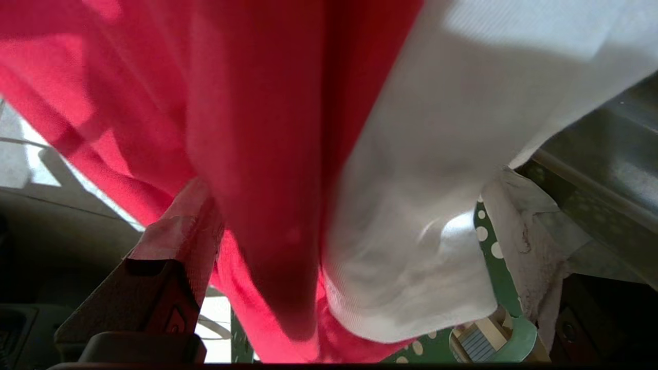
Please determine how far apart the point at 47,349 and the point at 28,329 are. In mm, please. around 29 mm
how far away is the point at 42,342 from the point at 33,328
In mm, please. around 19 mm
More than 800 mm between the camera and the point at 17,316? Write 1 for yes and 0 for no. 0
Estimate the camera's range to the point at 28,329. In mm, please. around 324 mm
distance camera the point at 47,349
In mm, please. around 318 mm
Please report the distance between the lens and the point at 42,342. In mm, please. around 321 mm
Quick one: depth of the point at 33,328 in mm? around 326 mm
